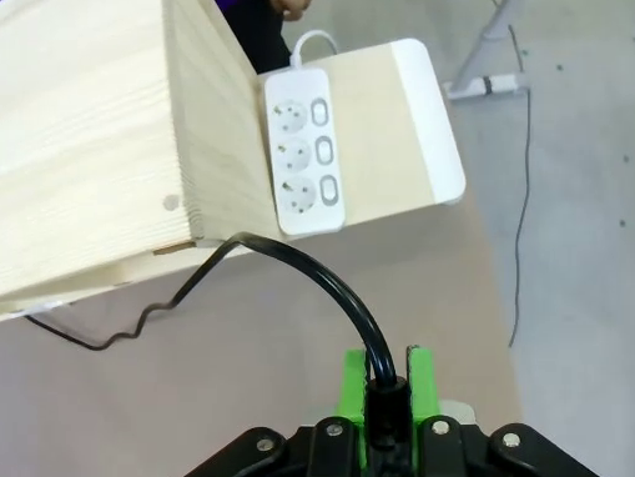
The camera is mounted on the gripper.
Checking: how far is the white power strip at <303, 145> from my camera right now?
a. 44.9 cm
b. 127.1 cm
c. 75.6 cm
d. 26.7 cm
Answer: a. 44.9 cm
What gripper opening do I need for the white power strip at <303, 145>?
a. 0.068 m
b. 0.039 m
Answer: a. 0.068 m
